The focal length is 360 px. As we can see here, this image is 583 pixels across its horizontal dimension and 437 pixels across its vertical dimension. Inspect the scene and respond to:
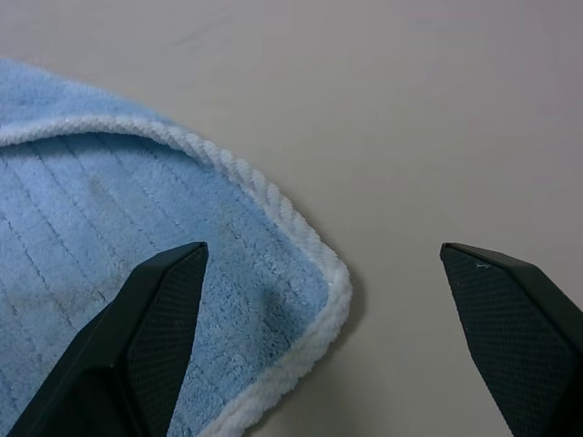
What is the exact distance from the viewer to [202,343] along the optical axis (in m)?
0.114

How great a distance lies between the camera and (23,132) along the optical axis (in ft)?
0.511

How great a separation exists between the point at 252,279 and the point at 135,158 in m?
0.072

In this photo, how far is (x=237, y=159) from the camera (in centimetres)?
13.8

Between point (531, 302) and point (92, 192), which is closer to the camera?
point (531, 302)

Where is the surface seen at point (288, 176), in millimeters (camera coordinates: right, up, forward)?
(1, 17, 143)

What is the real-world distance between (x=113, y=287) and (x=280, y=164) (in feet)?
0.249

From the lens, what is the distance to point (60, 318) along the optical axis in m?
0.116

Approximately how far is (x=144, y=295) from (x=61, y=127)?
127mm

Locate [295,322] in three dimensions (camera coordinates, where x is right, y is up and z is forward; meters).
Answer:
(0.003, -0.034, 0.117)

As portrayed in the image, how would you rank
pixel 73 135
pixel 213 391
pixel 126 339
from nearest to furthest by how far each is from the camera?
pixel 126 339, pixel 213 391, pixel 73 135

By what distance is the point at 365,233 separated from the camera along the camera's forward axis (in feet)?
0.435

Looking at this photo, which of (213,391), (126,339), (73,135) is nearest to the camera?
(126,339)

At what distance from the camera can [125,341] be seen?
58mm

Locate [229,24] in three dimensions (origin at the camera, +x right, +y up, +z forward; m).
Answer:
(-0.030, 0.102, 0.187)

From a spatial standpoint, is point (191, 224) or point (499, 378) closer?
point (499, 378)

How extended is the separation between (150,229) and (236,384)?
0.063m

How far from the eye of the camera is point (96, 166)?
146 mm

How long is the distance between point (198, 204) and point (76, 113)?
7.7 cm

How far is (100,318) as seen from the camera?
0.064 m

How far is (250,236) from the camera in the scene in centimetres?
13.0

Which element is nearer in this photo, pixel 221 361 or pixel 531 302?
pixel 531 302

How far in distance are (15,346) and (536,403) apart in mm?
140
